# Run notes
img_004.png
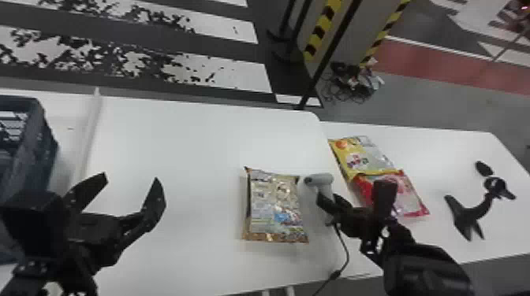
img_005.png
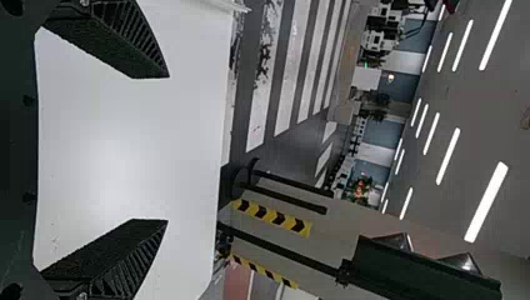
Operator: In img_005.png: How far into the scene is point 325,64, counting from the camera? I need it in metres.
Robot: 4.87
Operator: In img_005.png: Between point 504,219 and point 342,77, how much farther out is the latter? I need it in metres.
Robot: 3.65
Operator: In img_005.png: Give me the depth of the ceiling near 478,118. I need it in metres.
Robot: 4.63
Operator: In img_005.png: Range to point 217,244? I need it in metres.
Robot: 2.54
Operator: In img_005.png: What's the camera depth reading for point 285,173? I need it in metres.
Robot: 4.31
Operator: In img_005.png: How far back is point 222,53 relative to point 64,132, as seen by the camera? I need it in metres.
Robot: 0.25
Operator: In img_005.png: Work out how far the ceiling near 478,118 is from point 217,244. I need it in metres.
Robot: 4.83
